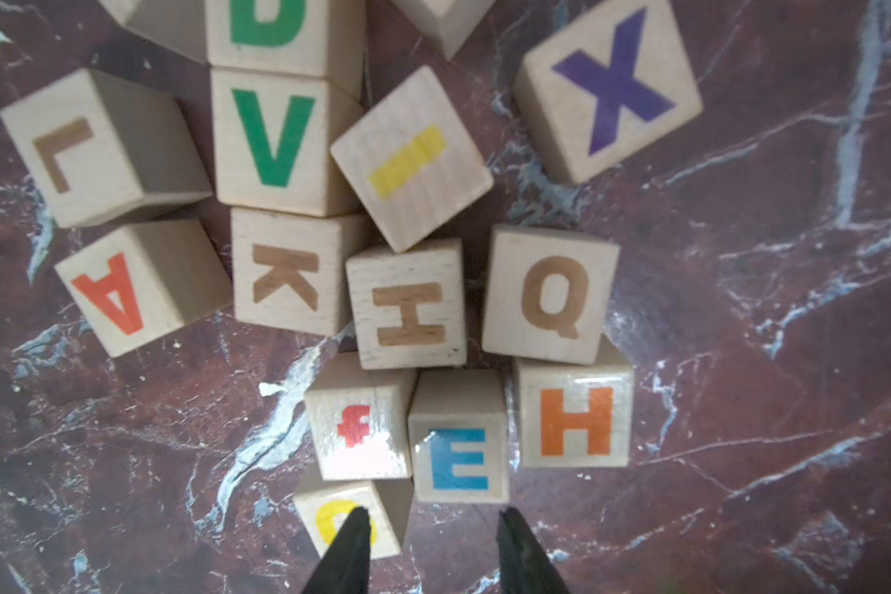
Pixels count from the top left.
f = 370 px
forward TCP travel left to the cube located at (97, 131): 4.1 centimeters
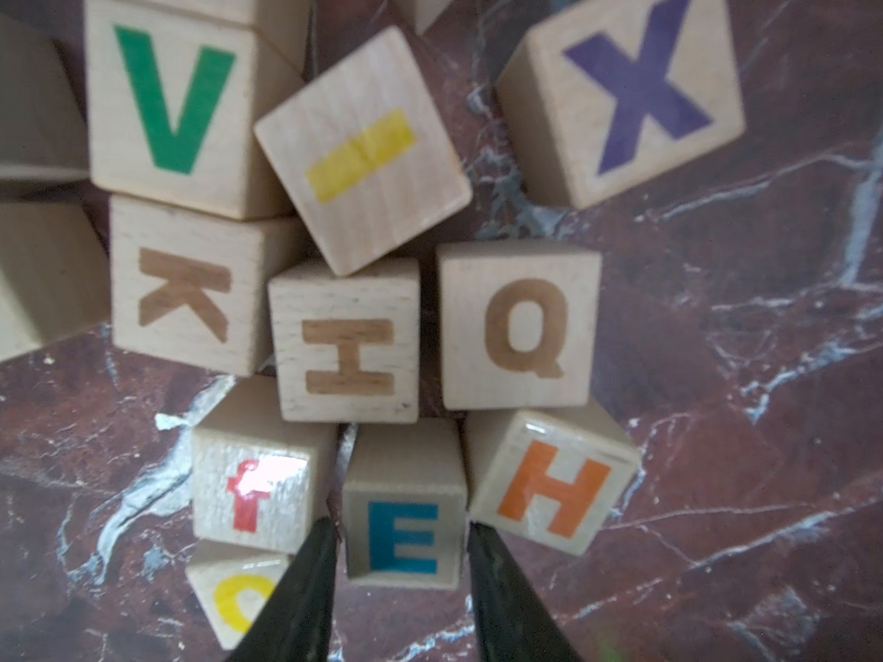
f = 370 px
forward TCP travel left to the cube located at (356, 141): 0.9 centimeters
